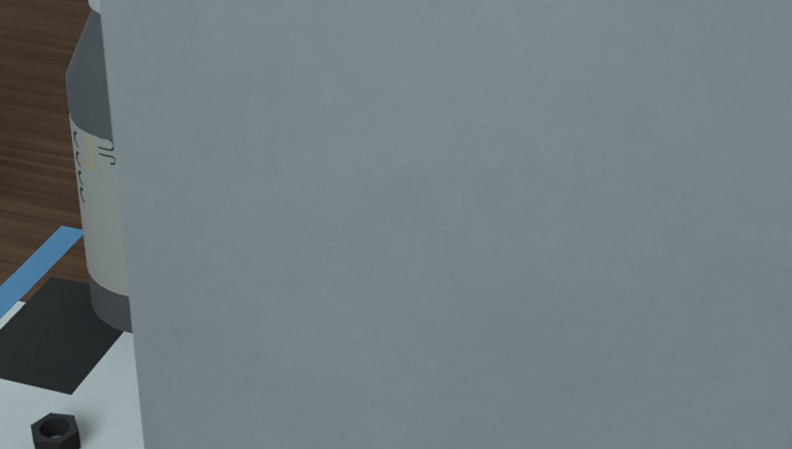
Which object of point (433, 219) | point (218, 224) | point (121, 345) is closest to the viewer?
point (433, 219)

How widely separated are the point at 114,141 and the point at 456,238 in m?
0.075

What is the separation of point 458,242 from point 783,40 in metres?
0.074

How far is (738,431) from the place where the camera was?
258mm

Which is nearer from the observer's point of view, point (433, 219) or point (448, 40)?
point (448, 40)

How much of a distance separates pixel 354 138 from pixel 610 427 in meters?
0.076

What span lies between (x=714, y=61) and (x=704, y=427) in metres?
0.075

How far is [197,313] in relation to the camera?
296 mm

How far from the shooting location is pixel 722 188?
0.234 m

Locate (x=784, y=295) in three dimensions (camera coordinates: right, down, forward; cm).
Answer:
(6.9, 1.2, 24.0)

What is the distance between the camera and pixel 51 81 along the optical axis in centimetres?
60.9

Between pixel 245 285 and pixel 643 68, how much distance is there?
10.1 centimetres

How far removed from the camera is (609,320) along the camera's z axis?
0.841ft

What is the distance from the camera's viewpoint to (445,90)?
9.65 inches

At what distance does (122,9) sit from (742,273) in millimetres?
127

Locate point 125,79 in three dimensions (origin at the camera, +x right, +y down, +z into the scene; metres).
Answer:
(-0.054, -0.029, 0.271)

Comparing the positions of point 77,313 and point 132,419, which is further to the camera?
point 77,313

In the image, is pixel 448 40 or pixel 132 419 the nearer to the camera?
pixel 448 40

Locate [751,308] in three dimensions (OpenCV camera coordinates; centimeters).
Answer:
(6.4, 1.5, 24.3)

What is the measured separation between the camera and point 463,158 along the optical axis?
0.251 metres

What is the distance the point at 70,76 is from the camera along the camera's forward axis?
41.6cm

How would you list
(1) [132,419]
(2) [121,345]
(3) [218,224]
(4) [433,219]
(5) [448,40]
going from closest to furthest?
(5) [448,40] → (4) [433,219] → (3) [218,224] → (1) [132,419] → (2) [121,345]

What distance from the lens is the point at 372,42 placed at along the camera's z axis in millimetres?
246
